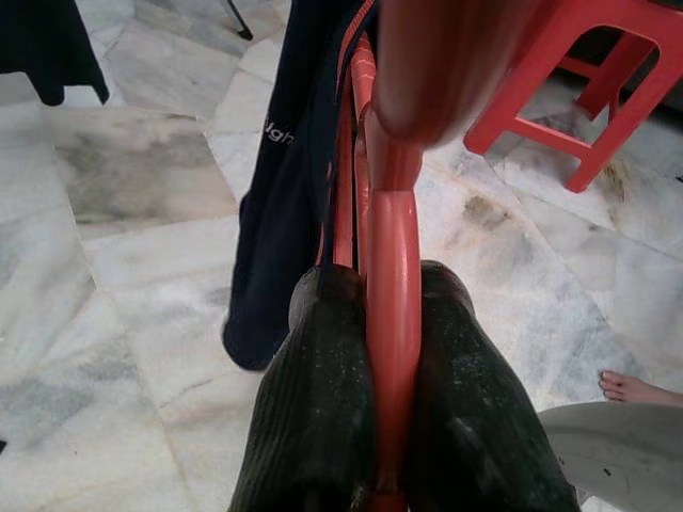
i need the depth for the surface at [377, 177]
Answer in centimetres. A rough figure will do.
I'd say 7 cm.
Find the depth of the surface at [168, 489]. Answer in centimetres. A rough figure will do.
70 cm, roughly.
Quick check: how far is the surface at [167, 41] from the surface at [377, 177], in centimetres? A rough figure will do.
roughly 129 cm
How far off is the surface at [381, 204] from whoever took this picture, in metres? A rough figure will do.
It's roughly 0.07 m from the lens.
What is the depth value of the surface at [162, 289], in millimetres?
836 mm, roughly.
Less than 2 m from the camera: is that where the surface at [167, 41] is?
yes
